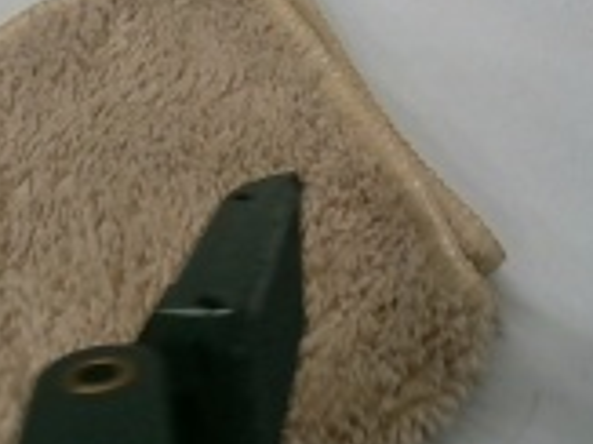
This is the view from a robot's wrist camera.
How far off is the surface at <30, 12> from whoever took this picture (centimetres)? 18.6 centimetres
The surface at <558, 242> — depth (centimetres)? 14.1 centimetres
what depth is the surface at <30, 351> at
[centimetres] 12.6 centimetres
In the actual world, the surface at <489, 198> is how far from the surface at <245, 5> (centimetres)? 6.6 centimetres
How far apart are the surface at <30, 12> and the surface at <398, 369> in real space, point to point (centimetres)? 12.1 centimetres
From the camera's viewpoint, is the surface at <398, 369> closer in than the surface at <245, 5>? yes
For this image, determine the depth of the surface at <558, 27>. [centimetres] 16.7 centimetres
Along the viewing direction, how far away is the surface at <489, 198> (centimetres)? 14.9 centimetres
